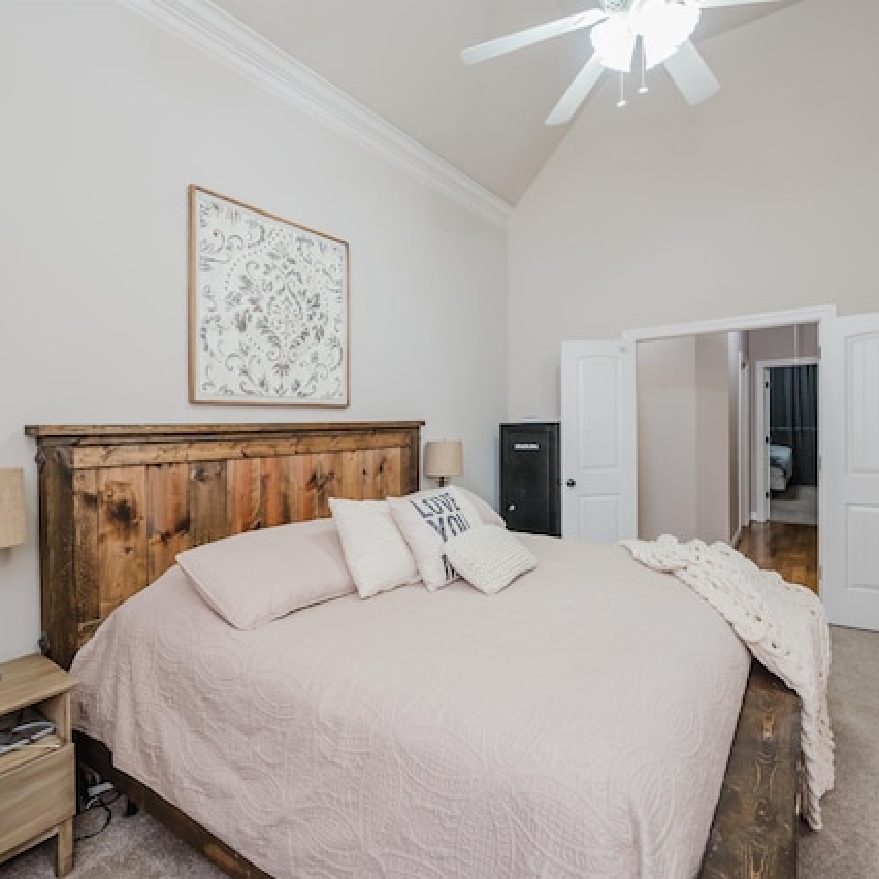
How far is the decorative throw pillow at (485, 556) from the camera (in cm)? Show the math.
Edge pixels: (457, 575), (516, 535)
Real size ~ 28.4 cm
Apparent size = sqrt((516 - 457)**2 + (575 - 535)**2) = 71 px
Focal length ~ 540 px
Depth = focal length * real size / apparent size = 540 * 28.4 / 71 = 216.0 cm
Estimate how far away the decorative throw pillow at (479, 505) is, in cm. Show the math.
Edge pixels: (456, 484), (500, 527)
Real size ~ 31.9 cm
Apparent size = sqrt((500 - 456)**2 + (527 - 484)**2) = 62 px
Depth = focal length * real size / apparent size = 540 * 31.9 / 62 = 277.8 cm
